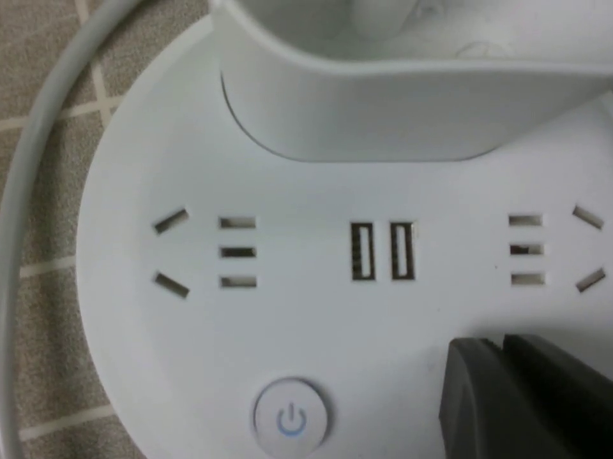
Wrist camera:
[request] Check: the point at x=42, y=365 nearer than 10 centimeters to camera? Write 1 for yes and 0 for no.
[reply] 0
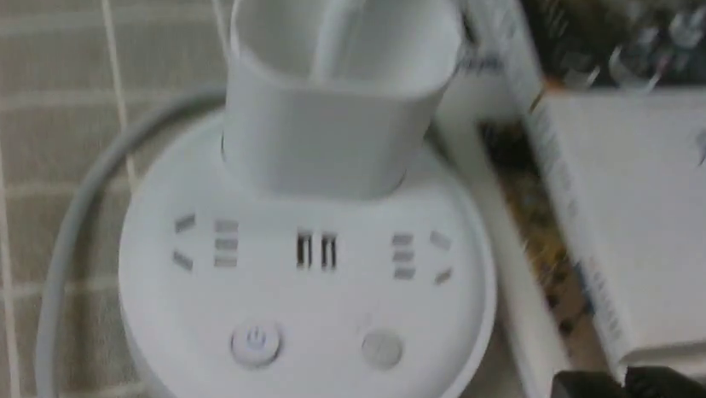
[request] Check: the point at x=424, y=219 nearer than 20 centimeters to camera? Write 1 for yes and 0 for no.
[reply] 0
